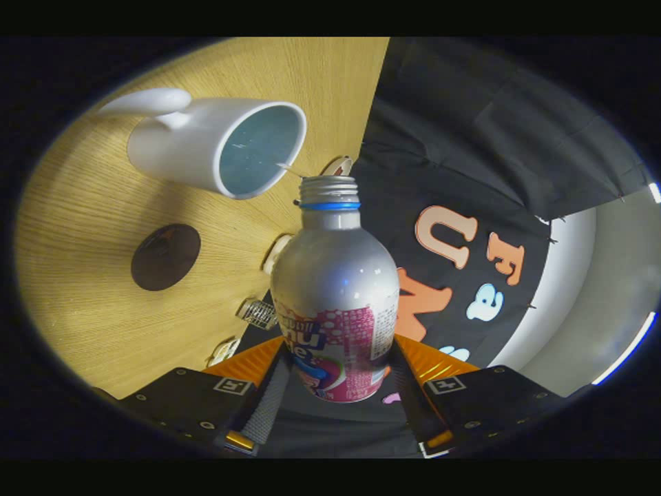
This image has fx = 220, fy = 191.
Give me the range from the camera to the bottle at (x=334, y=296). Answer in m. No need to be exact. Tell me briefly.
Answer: 0.09 m or so.
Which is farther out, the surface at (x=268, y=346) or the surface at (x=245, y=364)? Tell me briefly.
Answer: the surface at (x=268, y=346)
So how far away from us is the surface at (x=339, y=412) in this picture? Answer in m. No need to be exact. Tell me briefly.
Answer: 0.66 m from the camera.
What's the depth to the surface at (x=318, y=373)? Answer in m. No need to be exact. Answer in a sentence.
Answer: The surface at (x=318, y=373) sits about 0.11 m away.
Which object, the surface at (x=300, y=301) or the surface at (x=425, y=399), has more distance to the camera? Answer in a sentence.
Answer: I think the surface at (x=300, y=301).
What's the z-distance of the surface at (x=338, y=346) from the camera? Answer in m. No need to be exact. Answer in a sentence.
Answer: It's about 0.10 m away.
